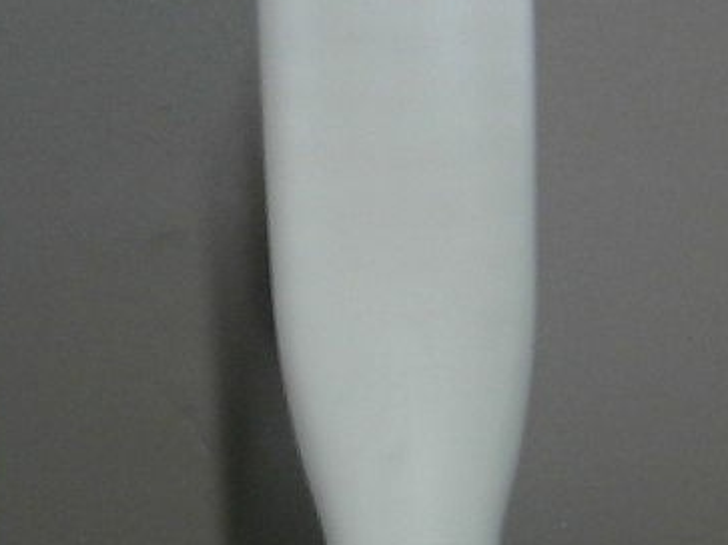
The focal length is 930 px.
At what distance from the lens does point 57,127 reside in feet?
0.974

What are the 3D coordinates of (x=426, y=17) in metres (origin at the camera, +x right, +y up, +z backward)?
(0.008, 0.035, -0.129)

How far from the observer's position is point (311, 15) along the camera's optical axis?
0.131m

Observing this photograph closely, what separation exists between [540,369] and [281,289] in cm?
20.2

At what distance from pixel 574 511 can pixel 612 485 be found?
1.6cm

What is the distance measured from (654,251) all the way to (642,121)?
4.4 cm

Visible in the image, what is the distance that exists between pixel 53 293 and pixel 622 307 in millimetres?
193

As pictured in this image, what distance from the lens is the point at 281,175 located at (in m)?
0.136

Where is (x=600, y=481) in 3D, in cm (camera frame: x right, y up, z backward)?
(8.4, -7.4, -32.8)

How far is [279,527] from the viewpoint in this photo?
31.7 cm

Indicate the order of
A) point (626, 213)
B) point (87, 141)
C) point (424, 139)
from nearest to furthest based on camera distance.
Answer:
point (424, 139) < point (87, 141) < point (626, 213)

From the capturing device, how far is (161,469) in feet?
1.020

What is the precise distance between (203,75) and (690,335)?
0.617ft

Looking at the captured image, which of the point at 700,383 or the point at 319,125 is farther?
the point at 700,383

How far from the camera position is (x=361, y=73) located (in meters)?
0.129

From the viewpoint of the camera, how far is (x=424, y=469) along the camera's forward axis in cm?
13.0

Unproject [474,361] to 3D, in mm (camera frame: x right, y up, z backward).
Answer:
(16, -13, -132)

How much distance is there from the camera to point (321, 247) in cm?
13.2

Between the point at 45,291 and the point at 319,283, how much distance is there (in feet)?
0.643

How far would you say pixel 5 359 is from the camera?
11.89 inches

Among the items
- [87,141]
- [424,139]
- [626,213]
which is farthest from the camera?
[626,213]

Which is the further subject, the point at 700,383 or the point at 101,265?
the point at 700,383
